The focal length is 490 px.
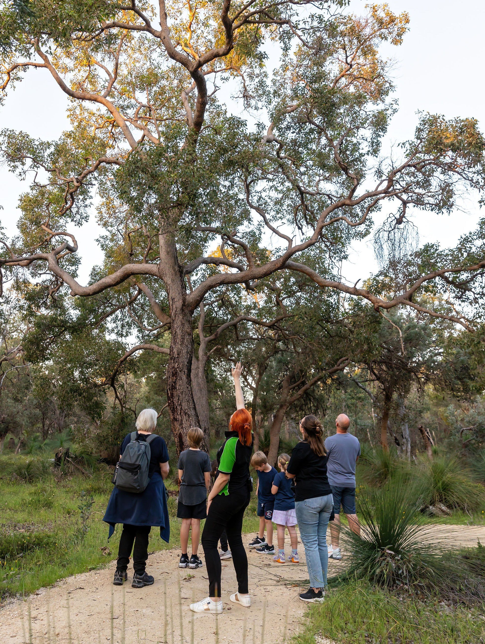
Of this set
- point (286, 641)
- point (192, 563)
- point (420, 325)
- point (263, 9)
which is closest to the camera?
point (286, 641)

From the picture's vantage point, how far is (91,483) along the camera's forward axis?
42.5 ft

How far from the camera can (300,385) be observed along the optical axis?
19.2m

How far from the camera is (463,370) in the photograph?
16911 mm

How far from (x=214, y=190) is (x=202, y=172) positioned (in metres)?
0.45

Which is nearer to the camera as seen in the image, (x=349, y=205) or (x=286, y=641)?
(x=286, y=641)

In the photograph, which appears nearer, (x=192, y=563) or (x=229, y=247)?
(x=192, y=563)

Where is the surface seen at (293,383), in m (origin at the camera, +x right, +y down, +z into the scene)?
(1.97, 2.38, 19.01)

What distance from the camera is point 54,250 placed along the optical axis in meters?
13.5

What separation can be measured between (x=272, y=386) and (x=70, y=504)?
40.8ft

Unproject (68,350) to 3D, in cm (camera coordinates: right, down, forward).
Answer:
(-532, 87, 1495)

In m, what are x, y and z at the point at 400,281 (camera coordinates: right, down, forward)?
(4.11, -1.05, 12.69)

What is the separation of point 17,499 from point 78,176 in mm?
8795

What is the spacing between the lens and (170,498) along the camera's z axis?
1204 centimetres

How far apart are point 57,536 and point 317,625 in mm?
4612

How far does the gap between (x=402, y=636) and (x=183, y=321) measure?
28.4 ft

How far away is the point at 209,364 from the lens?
705 inches

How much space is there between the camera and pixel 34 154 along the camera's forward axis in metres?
14.3

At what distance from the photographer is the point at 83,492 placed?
7.49m

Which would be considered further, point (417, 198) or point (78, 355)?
point (78, 355)

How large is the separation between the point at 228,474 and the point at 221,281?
7949 millimetres

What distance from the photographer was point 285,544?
7303 mm

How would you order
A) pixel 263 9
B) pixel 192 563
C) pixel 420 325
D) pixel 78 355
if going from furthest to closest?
pixel 420 325
pixel 78 355
pixel 263 9
pixel 192 563
